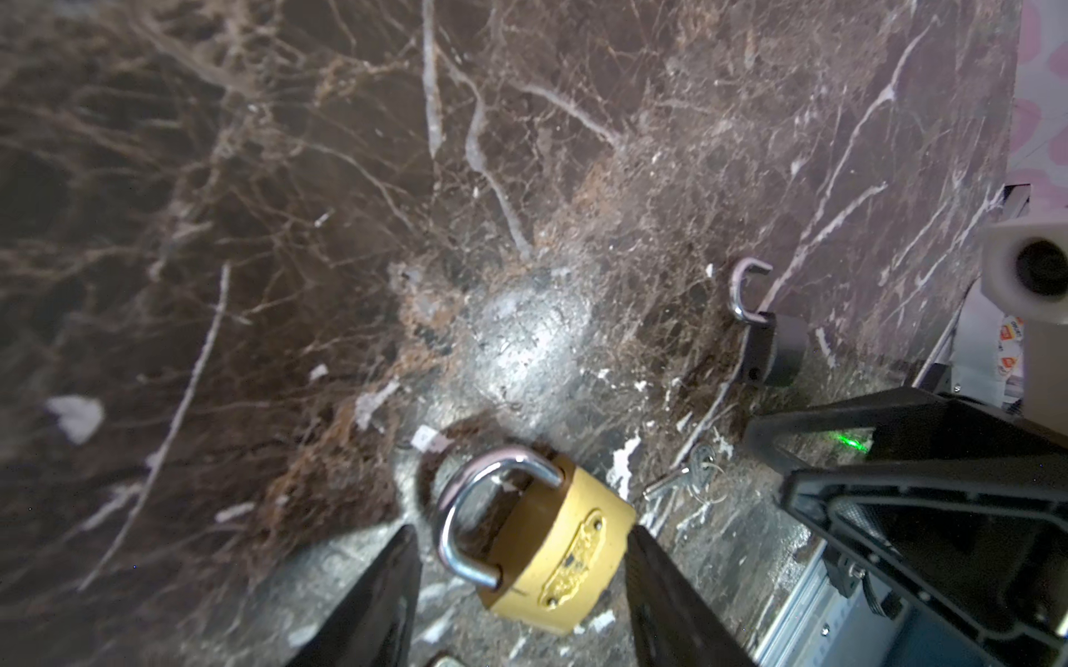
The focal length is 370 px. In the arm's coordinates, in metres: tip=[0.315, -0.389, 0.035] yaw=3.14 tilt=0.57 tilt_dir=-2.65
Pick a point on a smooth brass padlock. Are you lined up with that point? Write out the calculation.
Smooth brass padlock: at (555, 554)
Going straight down, the gripper lands at: (475, 493)
Error right in the image ≈ 0.018 m
Error up in the image ≈ -0.016 m
Image right, in the arm's axes = (cos(yaw), sin(yaw)) = (cos(3.14), sin(3.14)) = (-1.000, 0.002)
Image up, in the arm's axes = (-sin(yaw), cos(yaw)) = (-0.002, -1.000)
Move = error right × image right + error up × image up = 0.018 × (-1.000, 0.002) + (-0.016) × (-0.002, -1.000) = (-0.018, 0.016) m
Goal = tip + move = (0.315, -0.389) + (-0.018, 0.016) = (0.297, -0.373) m
Length of the move = √((-0.018)² + 0.016²) = 0.024 m
Lined up (within 0.02 m)? 0.024 ≥ 0.02, so no
